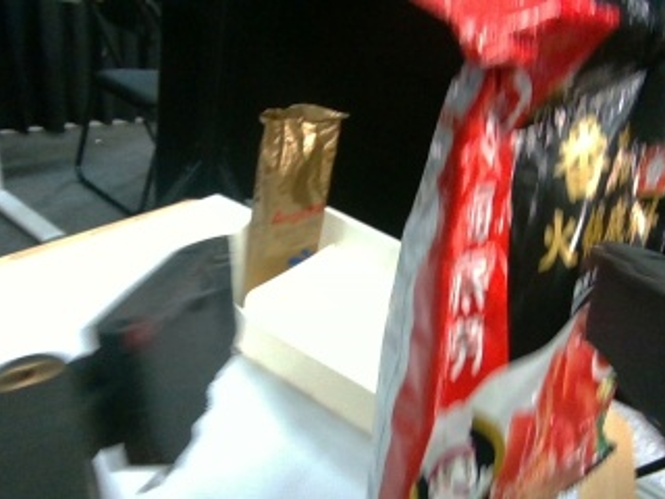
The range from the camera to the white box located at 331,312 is 17 in.
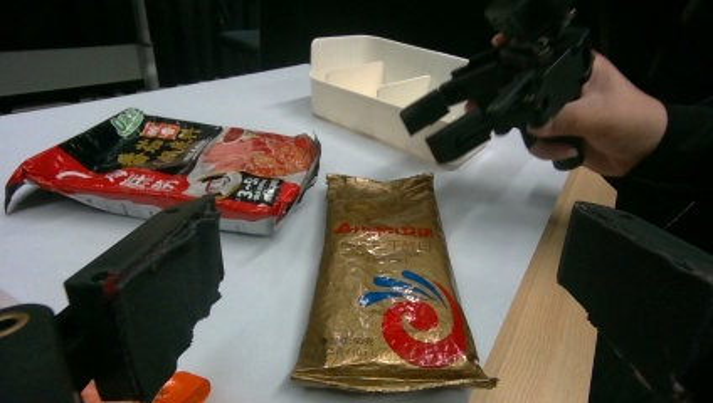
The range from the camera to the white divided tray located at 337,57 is 19 in.
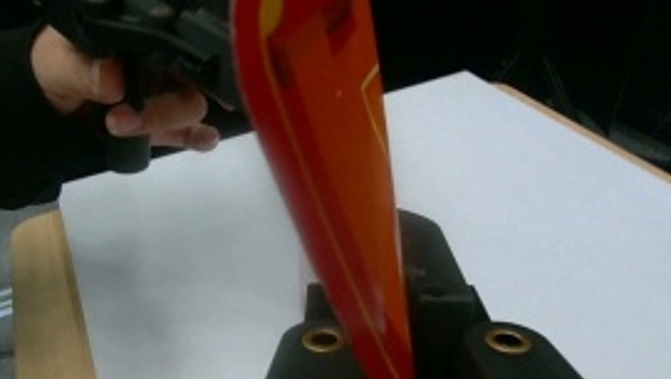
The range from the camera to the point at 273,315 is 15 in.
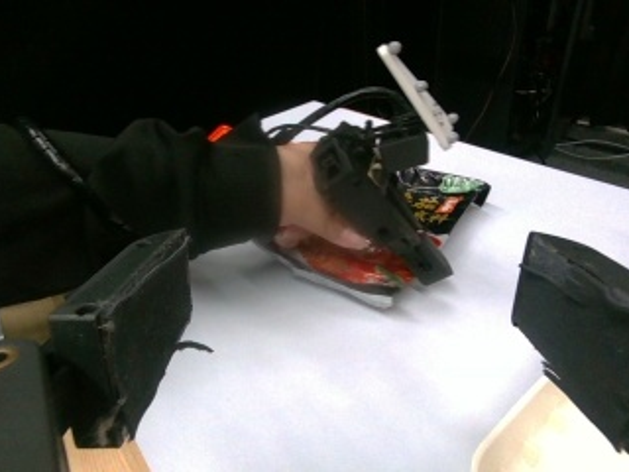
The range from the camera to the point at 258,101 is 57 in.
